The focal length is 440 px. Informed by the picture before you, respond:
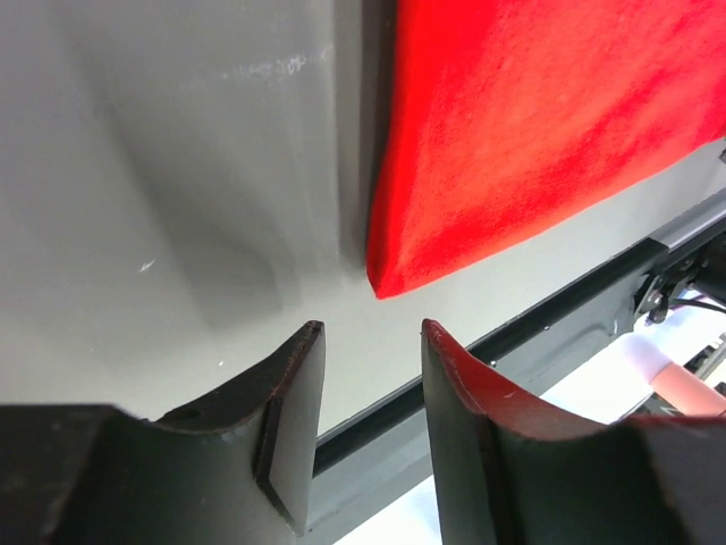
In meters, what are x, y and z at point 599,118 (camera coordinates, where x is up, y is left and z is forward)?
(0.061, -0.091, 0.174)

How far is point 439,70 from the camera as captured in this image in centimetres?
11.5

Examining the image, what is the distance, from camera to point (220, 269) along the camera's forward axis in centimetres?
13.1

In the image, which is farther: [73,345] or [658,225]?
[658,225]

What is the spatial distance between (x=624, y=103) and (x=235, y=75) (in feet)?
0.52

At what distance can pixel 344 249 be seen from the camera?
0.15m

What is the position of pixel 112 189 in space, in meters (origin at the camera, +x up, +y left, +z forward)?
(0.019, 0.058, 0.100)

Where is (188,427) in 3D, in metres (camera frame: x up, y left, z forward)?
(-0.023, 0.027, 0.065)

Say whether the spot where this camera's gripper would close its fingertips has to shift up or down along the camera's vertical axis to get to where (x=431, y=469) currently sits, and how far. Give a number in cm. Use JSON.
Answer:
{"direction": "down", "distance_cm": 13.9}

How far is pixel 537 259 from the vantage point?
9.69 inches

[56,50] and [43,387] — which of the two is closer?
[56,50]

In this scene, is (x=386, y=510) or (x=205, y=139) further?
(x=386, y=510)

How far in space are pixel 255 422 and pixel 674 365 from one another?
0.96m

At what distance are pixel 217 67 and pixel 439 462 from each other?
0.343ft

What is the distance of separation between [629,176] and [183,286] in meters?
0.20

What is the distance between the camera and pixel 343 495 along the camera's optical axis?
287mm

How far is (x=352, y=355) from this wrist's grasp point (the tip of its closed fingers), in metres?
0.05

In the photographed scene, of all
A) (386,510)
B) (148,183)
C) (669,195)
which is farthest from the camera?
(386,510)

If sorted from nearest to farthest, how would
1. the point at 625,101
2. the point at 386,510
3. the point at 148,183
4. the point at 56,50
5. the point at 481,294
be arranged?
the point at 56,50, the point at 148,183, the point at 625,101, the point at 481,294, the point at 386,510

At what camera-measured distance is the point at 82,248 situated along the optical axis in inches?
4.10

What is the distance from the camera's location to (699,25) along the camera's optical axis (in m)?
0.18

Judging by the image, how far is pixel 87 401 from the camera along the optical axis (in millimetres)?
132

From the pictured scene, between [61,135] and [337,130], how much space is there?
0.214ft

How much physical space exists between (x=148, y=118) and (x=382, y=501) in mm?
323

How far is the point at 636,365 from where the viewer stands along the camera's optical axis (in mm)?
637

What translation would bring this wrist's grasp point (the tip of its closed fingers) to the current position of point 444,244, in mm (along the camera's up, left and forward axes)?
(30, -27, 17)

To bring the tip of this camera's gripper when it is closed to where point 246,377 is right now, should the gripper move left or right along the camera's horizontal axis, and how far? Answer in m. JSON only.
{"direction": "left", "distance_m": 0.027}
